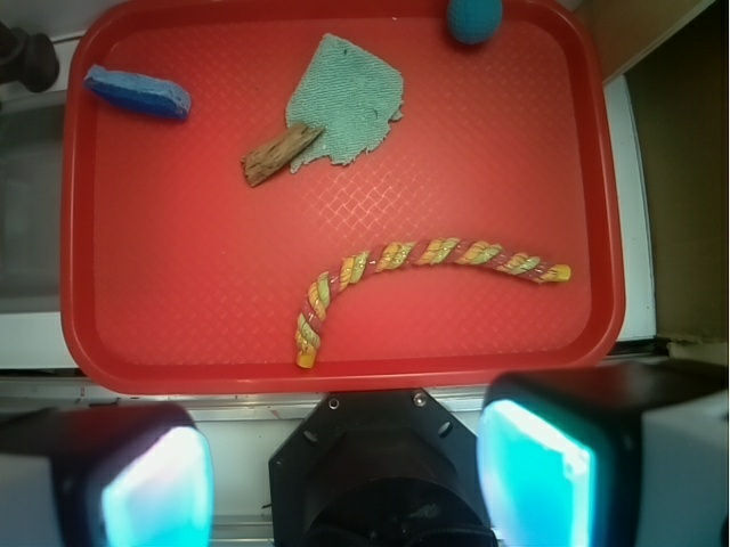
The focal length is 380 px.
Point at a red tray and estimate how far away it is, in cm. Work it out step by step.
Location: (191, 267)
Edge pixels: (64, 196), (615, 196)
Apparent size = 615 - 64 = 551 px
Actual size ≈ 40.3 cm
Distance from the camera = focal length · actual size / apparent size = 380 · 40.3 / 551 = 27.8 cm
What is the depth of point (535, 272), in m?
0.27
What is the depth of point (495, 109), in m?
0.28
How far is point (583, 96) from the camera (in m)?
0.28
